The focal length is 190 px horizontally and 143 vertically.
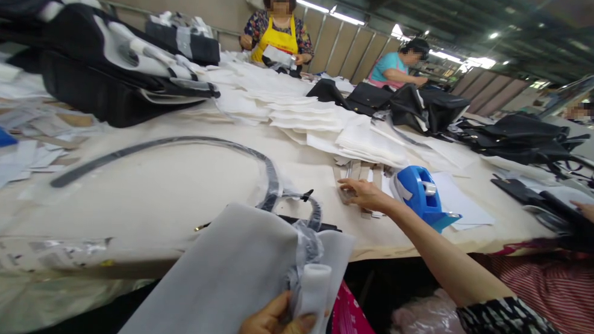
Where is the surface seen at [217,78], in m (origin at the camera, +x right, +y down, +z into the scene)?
(-0.336, -0.507, 0.864)

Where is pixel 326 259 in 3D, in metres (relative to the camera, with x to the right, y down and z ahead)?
(0.047, 0.185, 0.286)

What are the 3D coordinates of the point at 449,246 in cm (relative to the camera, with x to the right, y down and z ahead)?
(23.0, 15.9, 25.4)

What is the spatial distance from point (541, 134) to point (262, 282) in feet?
5.251

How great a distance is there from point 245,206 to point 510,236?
71.9cm

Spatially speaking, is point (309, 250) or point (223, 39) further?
point (223, 39)

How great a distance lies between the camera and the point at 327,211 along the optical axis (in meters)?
0.415

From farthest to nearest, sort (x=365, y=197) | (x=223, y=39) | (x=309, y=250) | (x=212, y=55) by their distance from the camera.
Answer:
(x=223, y=39) → (x=212, y=55) → (x=365, y=197) → (x=309, y=250)

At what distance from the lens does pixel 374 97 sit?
106.8 centimetres

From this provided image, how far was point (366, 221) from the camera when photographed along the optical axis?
40.4 centimetres

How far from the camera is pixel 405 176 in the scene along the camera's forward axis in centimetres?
47.9

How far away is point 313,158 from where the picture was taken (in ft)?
1.876

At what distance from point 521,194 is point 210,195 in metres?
1.077

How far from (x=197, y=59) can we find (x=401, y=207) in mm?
1149

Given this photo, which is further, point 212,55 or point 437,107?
point 212,55

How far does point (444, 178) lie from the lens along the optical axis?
0.591 meters

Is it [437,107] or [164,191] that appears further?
[437,107]

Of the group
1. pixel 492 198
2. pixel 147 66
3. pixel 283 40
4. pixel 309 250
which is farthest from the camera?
pixel 283 40

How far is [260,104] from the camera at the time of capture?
0.716 m

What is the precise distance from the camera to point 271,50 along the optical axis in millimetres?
1237

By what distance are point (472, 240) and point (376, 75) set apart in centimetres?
181.0

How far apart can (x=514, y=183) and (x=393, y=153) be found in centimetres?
69.9

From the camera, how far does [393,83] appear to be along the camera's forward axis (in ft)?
5.189
